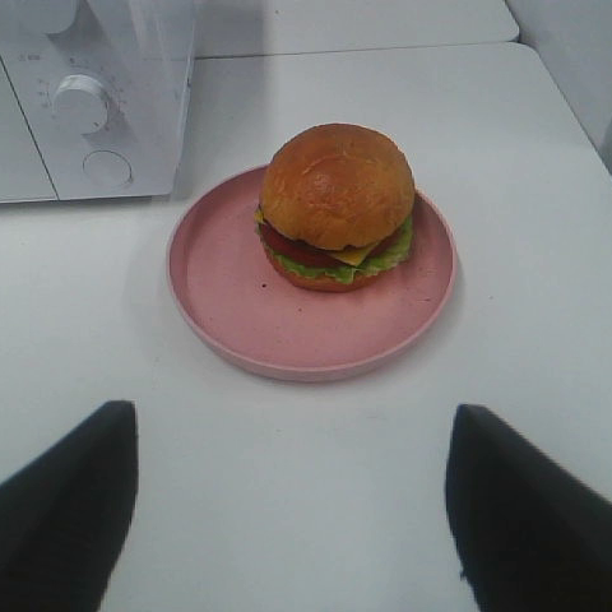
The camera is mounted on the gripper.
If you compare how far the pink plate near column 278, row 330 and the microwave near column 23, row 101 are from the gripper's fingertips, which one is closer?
the pink plate

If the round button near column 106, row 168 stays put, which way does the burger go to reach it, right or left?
left

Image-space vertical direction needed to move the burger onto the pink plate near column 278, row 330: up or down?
down

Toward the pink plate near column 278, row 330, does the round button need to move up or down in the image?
down

